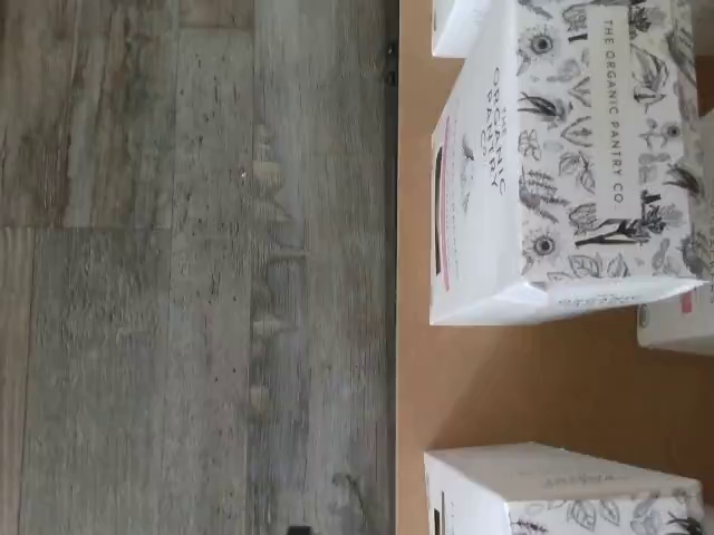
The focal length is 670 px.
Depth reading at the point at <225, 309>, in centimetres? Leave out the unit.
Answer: 46
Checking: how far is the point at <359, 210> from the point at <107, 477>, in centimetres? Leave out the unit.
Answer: 24
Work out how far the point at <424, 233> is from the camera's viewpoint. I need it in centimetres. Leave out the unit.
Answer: 39
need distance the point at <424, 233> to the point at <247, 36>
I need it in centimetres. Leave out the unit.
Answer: 21
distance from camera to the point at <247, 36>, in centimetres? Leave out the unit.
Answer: 48
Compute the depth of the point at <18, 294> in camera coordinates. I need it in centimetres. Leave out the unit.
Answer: 45
